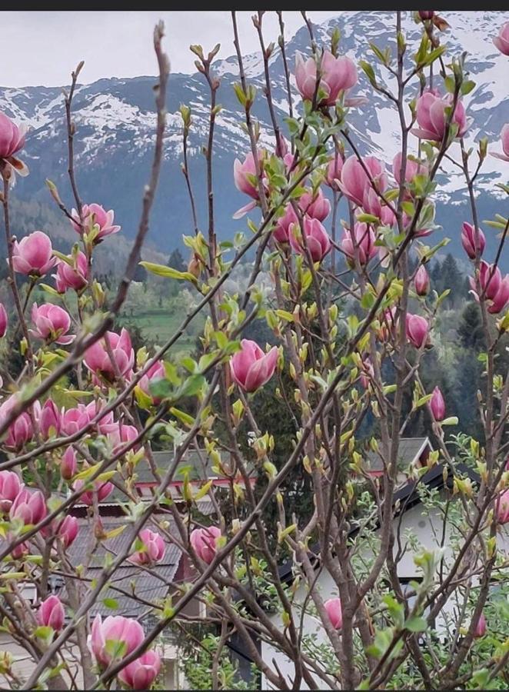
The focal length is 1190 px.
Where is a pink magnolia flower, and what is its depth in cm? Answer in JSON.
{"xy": [328, 76], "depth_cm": 164.6}
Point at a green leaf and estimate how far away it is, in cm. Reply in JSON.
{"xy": [168, 271], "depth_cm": 160.5}
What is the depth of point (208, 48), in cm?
190.0
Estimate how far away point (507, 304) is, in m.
1.947
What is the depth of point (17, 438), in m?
1.739
